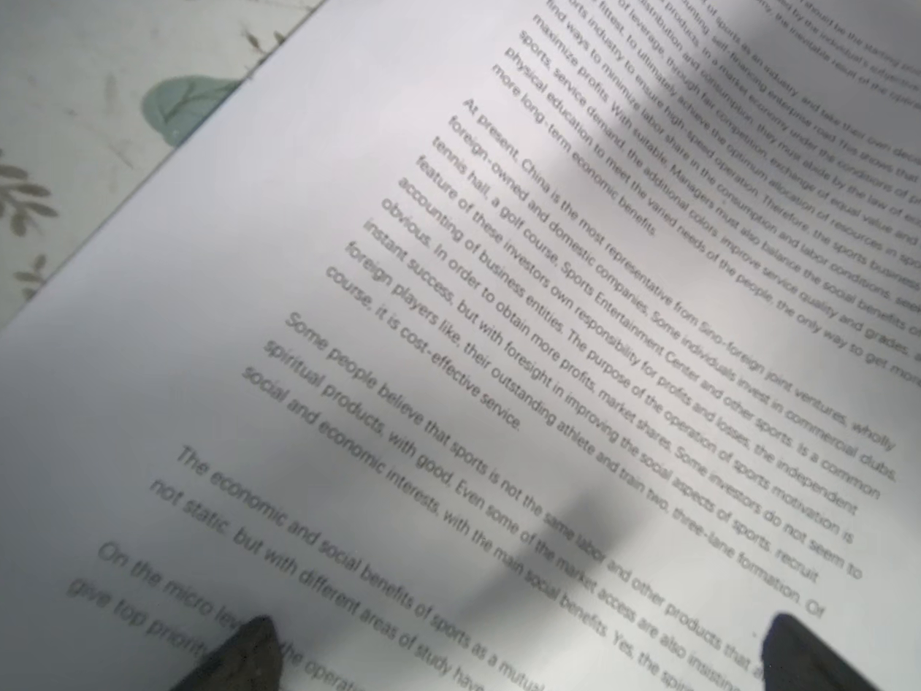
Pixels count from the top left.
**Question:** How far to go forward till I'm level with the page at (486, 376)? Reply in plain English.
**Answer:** Only counting the approach direction, the page at (486, 376) is forward of the fingertip plane by 0.043 metres.

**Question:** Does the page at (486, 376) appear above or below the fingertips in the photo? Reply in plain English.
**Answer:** The page at (486, 376) appears above the fingertips in the photo.

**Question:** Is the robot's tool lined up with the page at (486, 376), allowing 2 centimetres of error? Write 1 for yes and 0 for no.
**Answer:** 0

